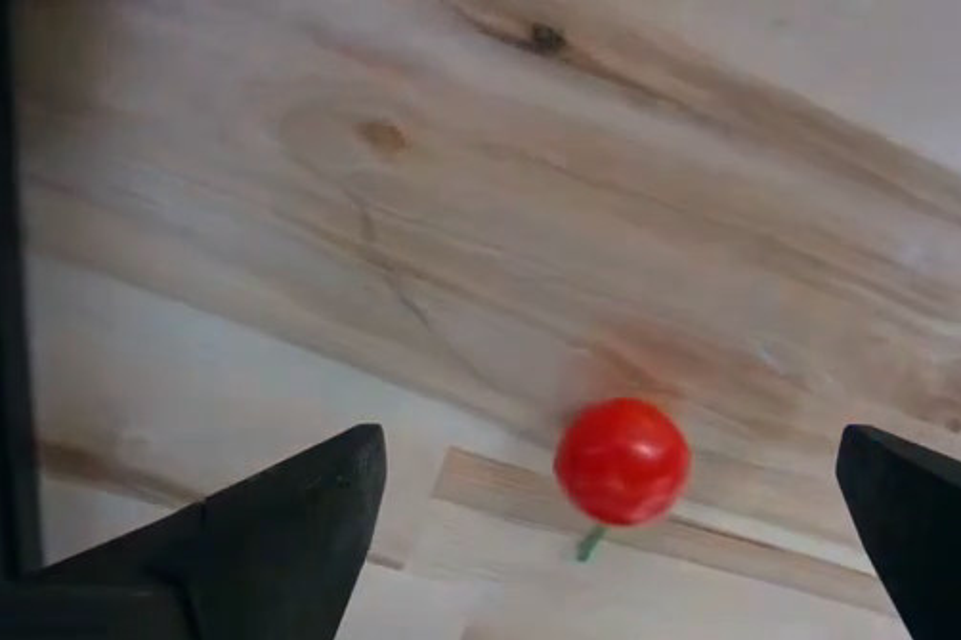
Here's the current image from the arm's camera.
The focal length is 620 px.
Question: what is distance of the small red tomato to the camera
(in centimeters)
Answer: 11.0 cm.

